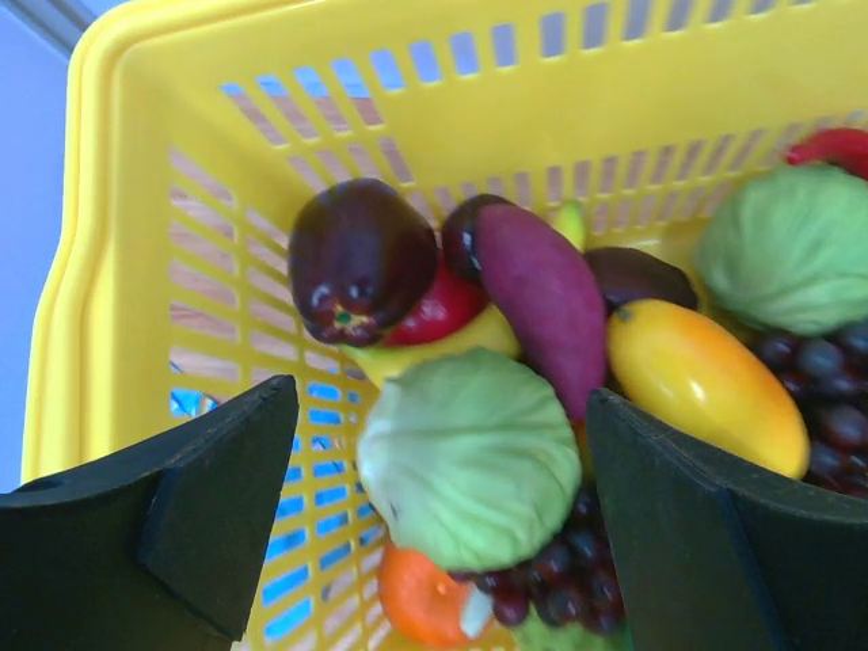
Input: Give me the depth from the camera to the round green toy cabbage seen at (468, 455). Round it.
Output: Looks like 21cm.
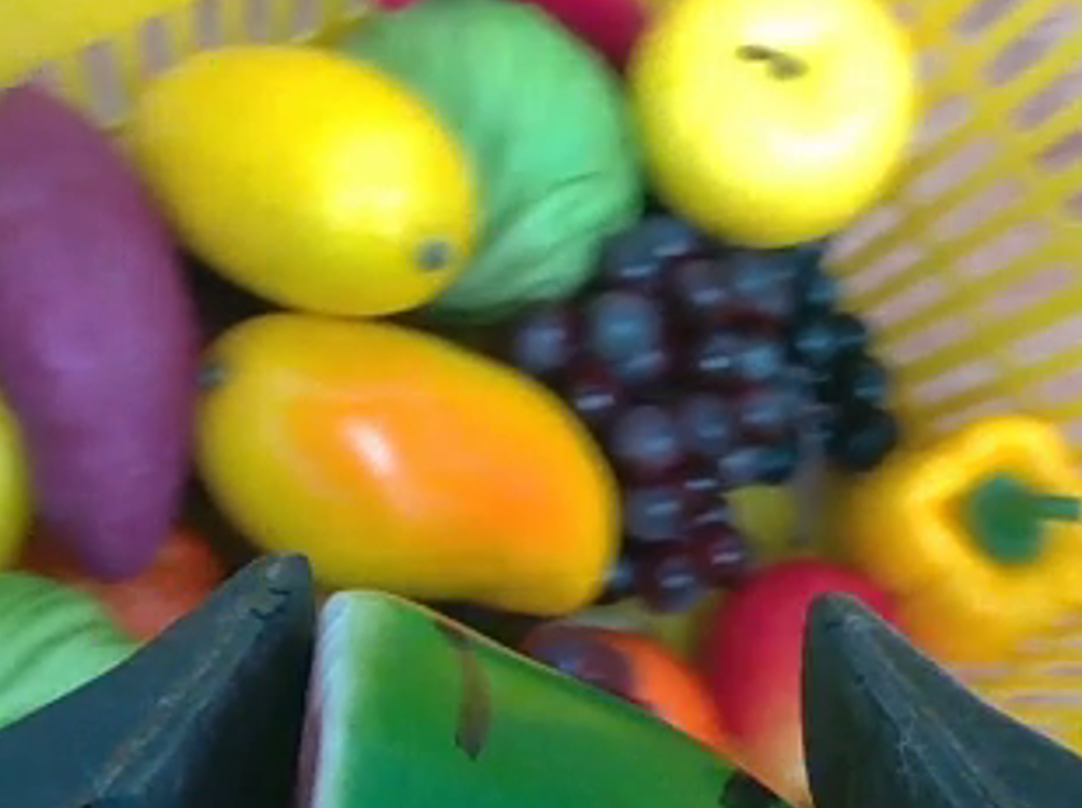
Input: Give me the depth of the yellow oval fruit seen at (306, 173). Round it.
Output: Looks like 31cm.
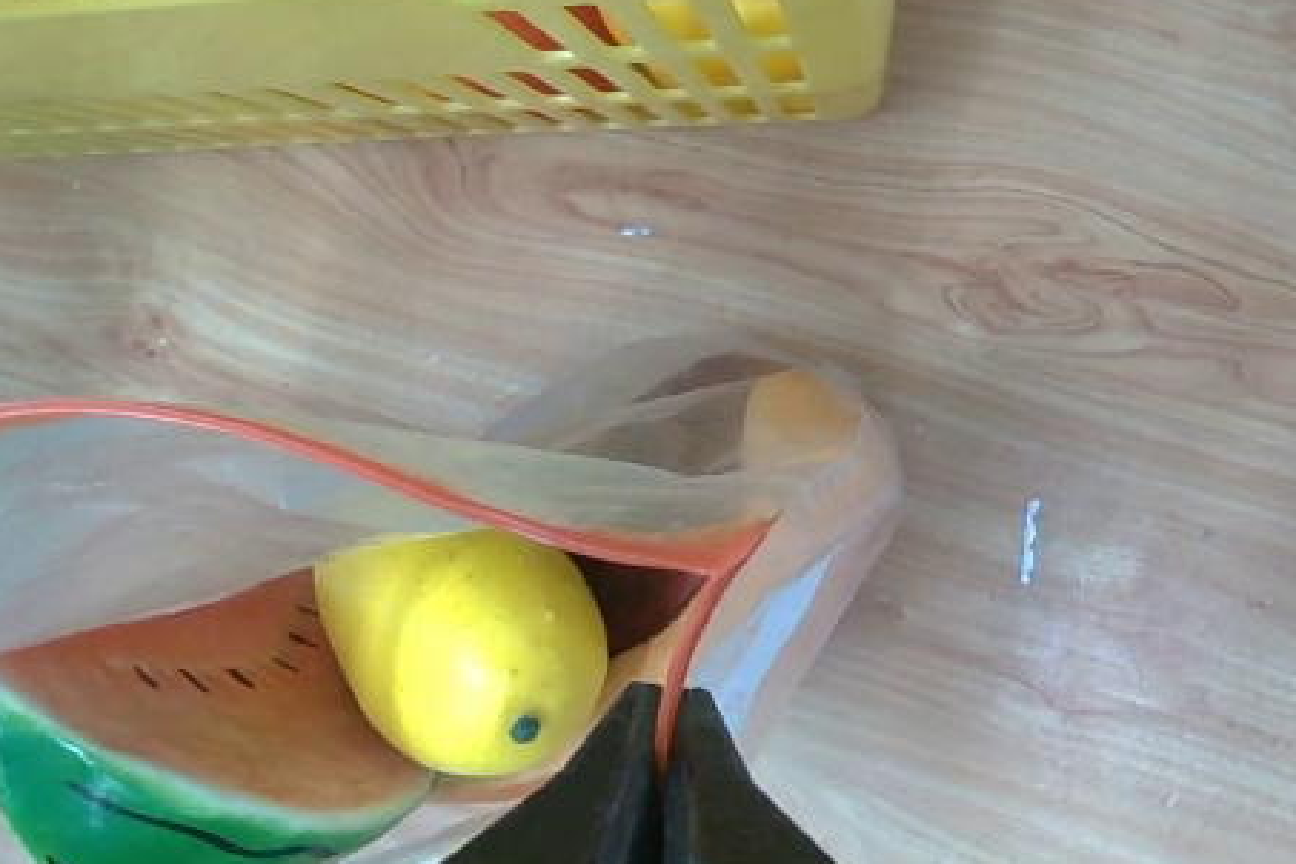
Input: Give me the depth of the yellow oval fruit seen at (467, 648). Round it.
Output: Looks like 25cm.
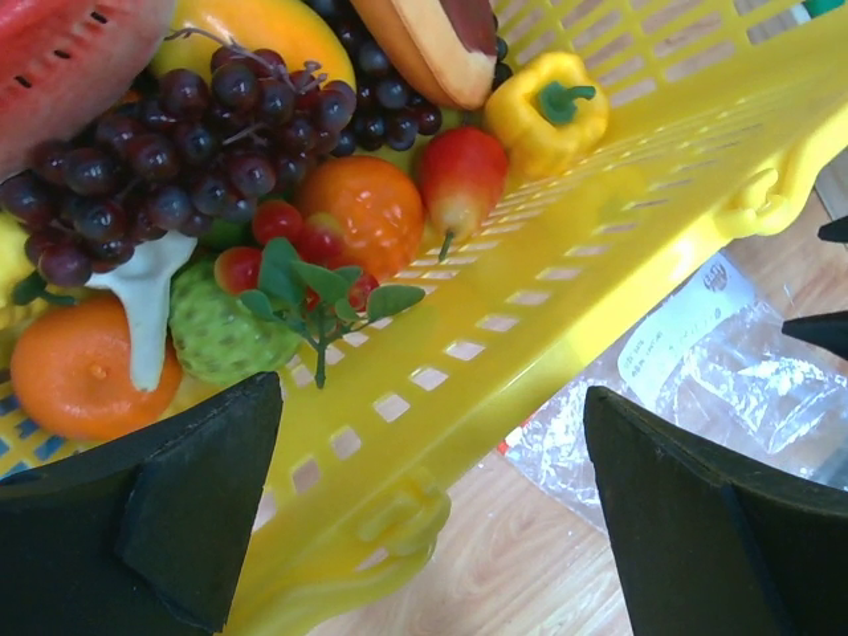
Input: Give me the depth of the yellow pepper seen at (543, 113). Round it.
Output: Looks like 32cm.
